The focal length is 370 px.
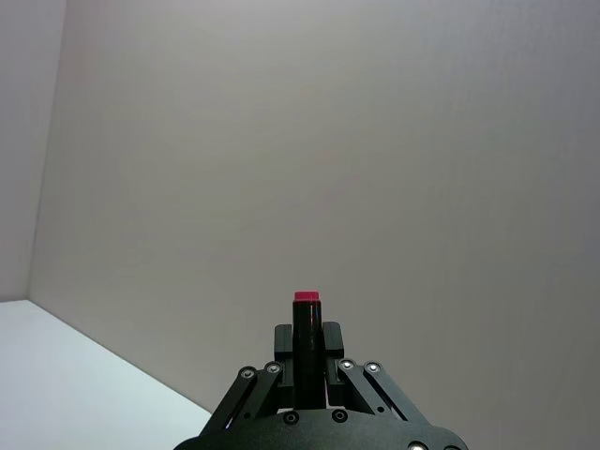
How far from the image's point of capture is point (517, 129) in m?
0.328

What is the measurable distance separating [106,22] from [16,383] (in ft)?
1.824

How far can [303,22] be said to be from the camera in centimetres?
43.2

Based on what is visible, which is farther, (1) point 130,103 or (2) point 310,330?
(1) point 130,103

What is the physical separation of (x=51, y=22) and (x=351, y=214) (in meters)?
0.619

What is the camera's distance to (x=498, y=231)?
33.5 centimetres

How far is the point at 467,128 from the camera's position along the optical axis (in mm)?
348

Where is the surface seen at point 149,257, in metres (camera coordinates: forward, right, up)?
(0.546, -0.219, -0.047)

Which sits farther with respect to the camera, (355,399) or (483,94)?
(483,94)

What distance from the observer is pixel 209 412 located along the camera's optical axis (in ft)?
1.615

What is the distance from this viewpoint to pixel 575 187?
12.09 inches

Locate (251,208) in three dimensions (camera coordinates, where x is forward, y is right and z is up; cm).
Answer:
(46.4, -5.7, 2.1)

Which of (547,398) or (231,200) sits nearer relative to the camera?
(547,398)

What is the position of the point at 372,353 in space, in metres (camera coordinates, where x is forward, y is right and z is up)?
(0.390, 0.080, -0.136)

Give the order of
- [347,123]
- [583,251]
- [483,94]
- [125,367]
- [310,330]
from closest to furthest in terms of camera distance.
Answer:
[310,330] < [583,251] < [483,94] < [347,123] < [125,367]

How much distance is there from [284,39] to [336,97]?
0.344 ft

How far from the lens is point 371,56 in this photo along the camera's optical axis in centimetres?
39.2

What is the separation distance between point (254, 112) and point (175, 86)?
0.482 feet

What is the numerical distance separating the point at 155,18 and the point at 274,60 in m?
0.234

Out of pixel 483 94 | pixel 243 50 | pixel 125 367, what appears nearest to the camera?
pixel 483 94

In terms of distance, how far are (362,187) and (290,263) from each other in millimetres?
124

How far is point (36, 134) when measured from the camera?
64.1 centimetres

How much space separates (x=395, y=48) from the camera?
14.99 inches
